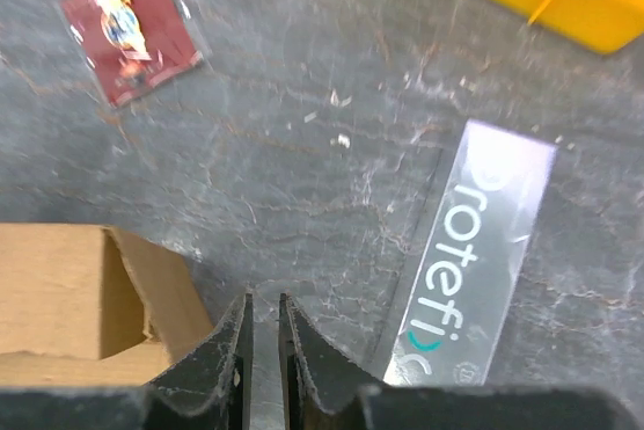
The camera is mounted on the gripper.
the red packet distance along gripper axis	18.9 cm
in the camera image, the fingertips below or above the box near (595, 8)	Below
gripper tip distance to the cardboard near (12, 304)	9.5 cm
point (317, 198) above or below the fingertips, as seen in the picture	Above
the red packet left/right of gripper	Left
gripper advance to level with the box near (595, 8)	15.0 cm
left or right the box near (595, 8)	Right
